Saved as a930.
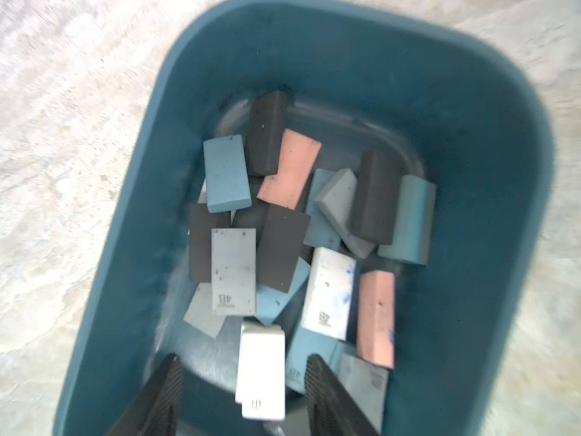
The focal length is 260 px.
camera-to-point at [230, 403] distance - 164 mm
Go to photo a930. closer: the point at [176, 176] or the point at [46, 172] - the point at [176, 176]
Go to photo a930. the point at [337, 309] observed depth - 154 mm
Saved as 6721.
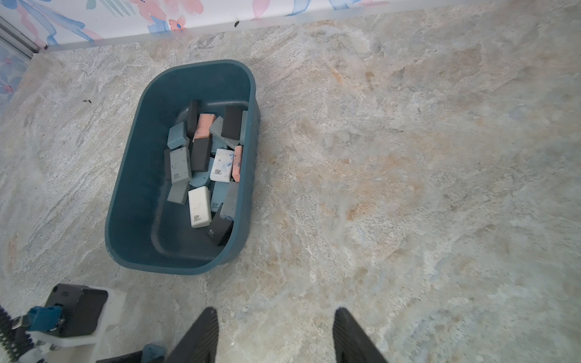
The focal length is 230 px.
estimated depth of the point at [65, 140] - 401 mm
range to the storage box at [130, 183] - 278 mm
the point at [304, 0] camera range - 396 mm
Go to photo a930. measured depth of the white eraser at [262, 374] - 147 mm
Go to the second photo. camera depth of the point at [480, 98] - 292 mm
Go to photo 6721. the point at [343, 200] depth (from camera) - 280 mm
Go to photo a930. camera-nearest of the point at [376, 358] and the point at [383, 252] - the point at [376, 358]
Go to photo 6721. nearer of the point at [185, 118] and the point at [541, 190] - the point at [541, 190]
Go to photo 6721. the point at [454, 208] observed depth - 257 mm
